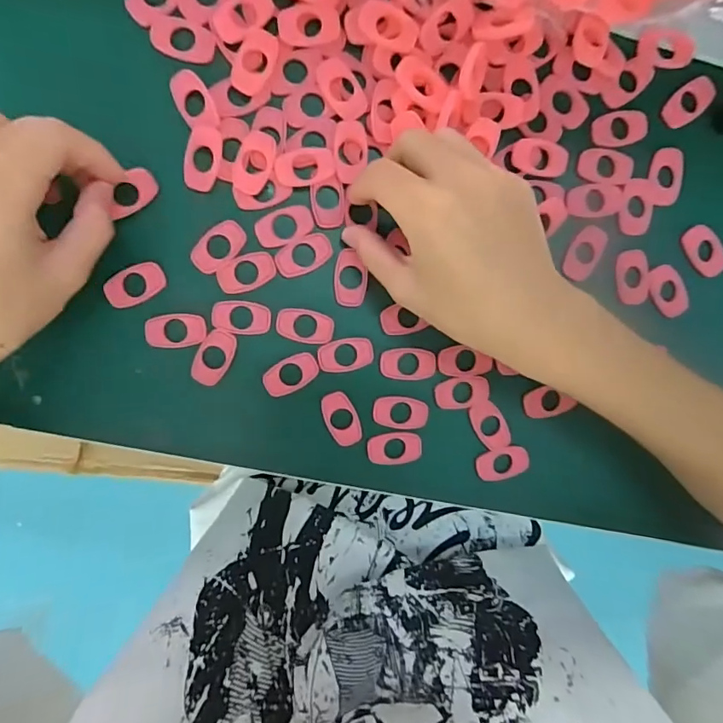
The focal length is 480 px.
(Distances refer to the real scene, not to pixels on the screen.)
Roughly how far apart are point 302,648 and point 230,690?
61 millimetres

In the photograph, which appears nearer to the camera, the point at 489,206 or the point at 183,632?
the point at 489,206

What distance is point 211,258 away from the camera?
265 millimetres

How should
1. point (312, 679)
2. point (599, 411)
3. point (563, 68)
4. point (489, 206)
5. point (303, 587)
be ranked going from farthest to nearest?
point (303, 587)
point (312, 679)
point (563, 68)
point (599, 411)
point (489, 206)

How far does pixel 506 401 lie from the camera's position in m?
0.293

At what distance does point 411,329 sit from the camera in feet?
0.915

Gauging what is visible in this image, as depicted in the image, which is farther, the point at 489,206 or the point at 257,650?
the point at 257,650

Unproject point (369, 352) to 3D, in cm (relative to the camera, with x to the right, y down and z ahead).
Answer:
(0.5, -0.5, 28.0)

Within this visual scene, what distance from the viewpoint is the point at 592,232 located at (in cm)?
28.5

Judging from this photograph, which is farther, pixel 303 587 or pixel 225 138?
pixel 303 587

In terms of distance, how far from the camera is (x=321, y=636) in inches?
13.14

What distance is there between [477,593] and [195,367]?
0.827 ft

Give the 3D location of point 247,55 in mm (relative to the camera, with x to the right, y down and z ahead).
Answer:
(-60, -161, 250)

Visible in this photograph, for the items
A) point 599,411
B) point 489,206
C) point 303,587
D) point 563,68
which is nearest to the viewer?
point 489,206

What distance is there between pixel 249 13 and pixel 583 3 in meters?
0.180

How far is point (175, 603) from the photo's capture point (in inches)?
11.63

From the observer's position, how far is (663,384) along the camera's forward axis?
0.245 meters

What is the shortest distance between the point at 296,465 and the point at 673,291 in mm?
258

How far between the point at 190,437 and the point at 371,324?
0.407 feet

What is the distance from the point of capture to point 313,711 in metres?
0.295

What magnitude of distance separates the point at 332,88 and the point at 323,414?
182mm

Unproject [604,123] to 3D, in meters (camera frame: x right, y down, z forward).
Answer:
(0.142, -0.139, 0.278)

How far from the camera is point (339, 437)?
283mm
